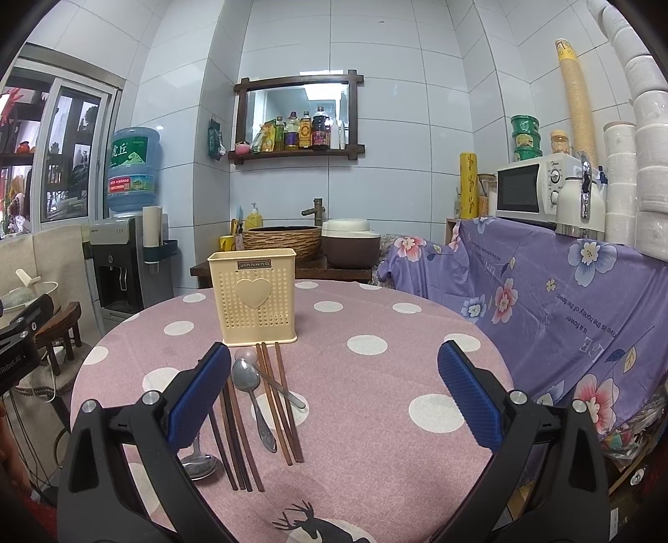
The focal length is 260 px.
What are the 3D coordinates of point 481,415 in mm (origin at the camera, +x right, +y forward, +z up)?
(48, 64, -48)

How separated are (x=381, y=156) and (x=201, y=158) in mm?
967

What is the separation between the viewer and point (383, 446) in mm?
214

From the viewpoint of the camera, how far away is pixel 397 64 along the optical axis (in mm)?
1184

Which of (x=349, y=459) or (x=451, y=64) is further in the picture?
(x=451, y=64)

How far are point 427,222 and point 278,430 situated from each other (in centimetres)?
140.4

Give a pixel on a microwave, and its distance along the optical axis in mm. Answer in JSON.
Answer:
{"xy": [539, 190], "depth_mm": 655}

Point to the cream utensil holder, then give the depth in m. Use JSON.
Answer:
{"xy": [253, 295], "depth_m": 0.406}

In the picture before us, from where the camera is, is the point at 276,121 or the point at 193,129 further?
the point at 276,121

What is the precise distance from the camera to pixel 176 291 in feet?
3.704

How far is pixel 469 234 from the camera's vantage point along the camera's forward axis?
1103mm

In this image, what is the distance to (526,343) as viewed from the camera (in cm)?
55.4

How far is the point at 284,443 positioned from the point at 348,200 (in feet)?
4.351

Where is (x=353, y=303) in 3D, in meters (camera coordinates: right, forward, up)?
(0.051, 0.626, -0.083)

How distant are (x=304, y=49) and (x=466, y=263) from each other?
5.201 ft

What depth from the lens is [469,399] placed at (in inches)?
2.91

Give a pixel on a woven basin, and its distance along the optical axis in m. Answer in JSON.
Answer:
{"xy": [282, 240], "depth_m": 1.028}

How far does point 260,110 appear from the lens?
51.17 inches

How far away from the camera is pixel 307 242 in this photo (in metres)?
1.085

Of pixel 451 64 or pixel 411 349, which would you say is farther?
pixel 451 64

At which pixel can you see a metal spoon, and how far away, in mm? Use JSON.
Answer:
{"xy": [253, 397], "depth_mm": 284}

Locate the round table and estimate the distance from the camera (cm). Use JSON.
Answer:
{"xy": [376, 376], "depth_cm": 33.7}
